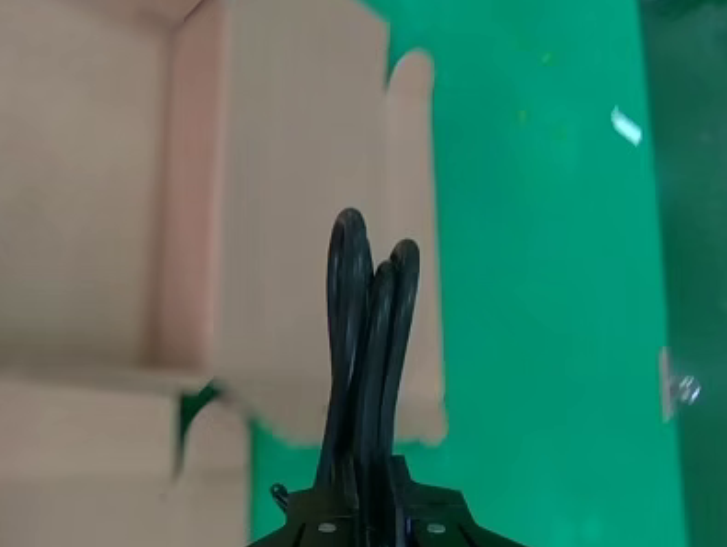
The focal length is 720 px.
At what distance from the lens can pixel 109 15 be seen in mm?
421

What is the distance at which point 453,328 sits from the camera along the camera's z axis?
562 mm

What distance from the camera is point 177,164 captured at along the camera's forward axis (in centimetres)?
42.1

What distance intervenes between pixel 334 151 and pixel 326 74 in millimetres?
55

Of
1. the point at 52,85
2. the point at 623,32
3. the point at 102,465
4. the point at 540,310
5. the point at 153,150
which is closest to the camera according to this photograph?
the point at 102,465

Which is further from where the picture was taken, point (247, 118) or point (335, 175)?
point (335, 175)

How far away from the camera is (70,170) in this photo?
389mm

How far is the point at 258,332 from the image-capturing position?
0.404 meters

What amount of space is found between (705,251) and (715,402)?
0.517m

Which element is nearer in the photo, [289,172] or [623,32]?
[289,172]

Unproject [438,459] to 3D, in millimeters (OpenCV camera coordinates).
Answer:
(53, 131, 523)

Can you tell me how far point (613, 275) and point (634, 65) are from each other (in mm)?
308

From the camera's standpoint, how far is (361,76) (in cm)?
52.7

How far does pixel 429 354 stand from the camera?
1.748ft

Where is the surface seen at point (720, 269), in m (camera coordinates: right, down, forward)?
(1.225, -0.015, 2.518)

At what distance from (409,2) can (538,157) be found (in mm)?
197

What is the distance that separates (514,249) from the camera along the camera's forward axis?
0.638m

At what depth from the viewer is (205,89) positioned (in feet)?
1.369

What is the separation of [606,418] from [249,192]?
0.432 metres

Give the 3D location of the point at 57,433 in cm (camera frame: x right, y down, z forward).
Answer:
(-13.5, 7.1, 31.6)

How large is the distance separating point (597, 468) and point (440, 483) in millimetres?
204

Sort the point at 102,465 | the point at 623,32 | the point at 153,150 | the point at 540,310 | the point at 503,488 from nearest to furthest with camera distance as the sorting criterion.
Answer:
the point at 102,465, the point at 153,150, the point at 503,488, the point at 540,310, the point at 623,32

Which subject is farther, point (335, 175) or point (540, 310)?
point (540, 310)
